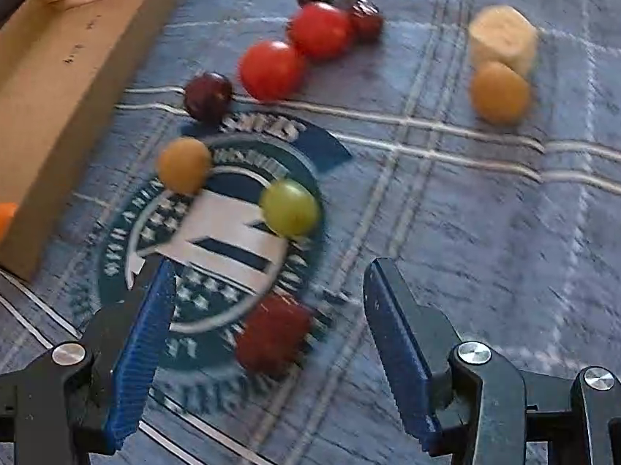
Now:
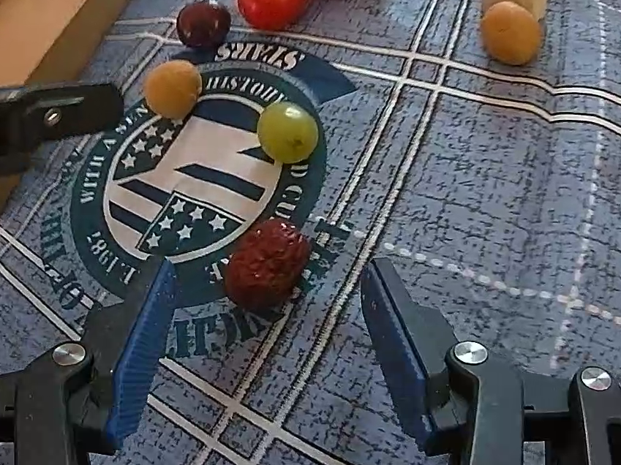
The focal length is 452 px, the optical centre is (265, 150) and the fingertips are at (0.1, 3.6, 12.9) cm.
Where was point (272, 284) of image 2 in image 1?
[280, 346]
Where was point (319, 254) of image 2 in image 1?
[320, 320]
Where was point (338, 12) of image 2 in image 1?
[334, 77]
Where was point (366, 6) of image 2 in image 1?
[361, 69]
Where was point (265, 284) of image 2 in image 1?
[273, 347]
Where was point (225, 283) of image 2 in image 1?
[238, 348]
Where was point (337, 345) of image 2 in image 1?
[338, 403]
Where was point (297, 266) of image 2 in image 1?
[301, 331]
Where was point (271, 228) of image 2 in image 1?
[278, 298]
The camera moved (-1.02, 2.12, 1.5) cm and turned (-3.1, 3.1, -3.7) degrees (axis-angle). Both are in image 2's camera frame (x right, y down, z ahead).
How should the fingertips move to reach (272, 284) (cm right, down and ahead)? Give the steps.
Same point in image 1: (280, 346)
Lens distortion: too large to triangulate
Depth by eye ≈ 13.5 cm
Right of the camera = (x - centre x) * depth / focal length = (272 - 265) * 13.5 / 452 = 0.2 cm
Down from the camera = (y - centre y) * depth / focal length = (284 - 150) * 13.5 / 452 = 4.0 cm
From the fingertips = (right, down, depth) - fingertips = (0.2, 4.0, 13.5) - (0.1, 3.6, 12.9) = (0.1, 0.4, 0.6) cm
If I closed now, would that point be between the fingertips? yes
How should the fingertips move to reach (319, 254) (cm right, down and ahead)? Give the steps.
Same point in image 1: (320, 320)
Lens distortion: too large to triangulate
Depth by eye ≈ 15.1 cm
Right of the camera = (x - centre x) * depth / focal length = (319 - 265) * 15.1 / 452 = 1.8 cm
Down from the camera = (y - centre y) * depth / focal length = (254 - 150) * 15.1 / 452 = 3.5 cm
From the fingertips = (right, down, depth) - fingertips = (1.8, 3.5, 15.1) - (0.1, 3.6, 12.9) = (1.7, -0.1, 2.2) cm
If I closed now, would that point be between the fingertips? no
